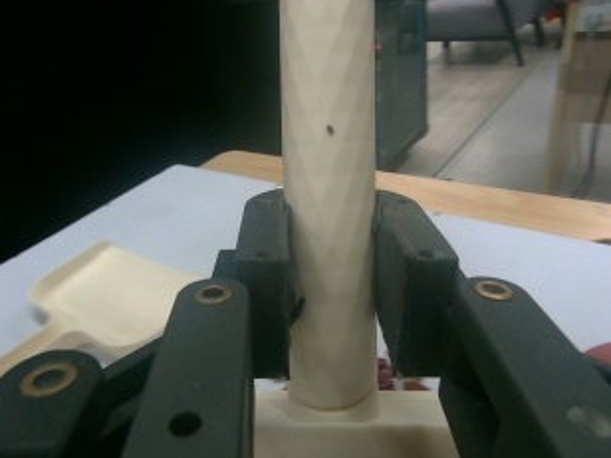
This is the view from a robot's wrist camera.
**Question:** how far apart the brush handle at (328, 193) and the dustpan at (90, 300)
A: 207 millimeters
B: 371 millimeters
**Answer:** B

**Question:** For the dustpan at (90, 300) and the brush handle at (328, 193), which is farther from the camera?
A: the brush handle
B: the dustpan
**Answer:** B

**Question:** I want to know how far point (250, 159) is from the camera.
A: 324 millimeters
B: 660 millimeters
**Answer:** B

**Question:** What's the distance from my viewpoint to point (451, 401)?
A: 78 millimeters
B: 24 millimeters
C: 44 millimeters
**Answer:** A

**Question:** Measure how far point (165, 195) and point (576, 165) are from each other.
A: 1460 millimeters
B: 1018 millimeters
**Answer:** A

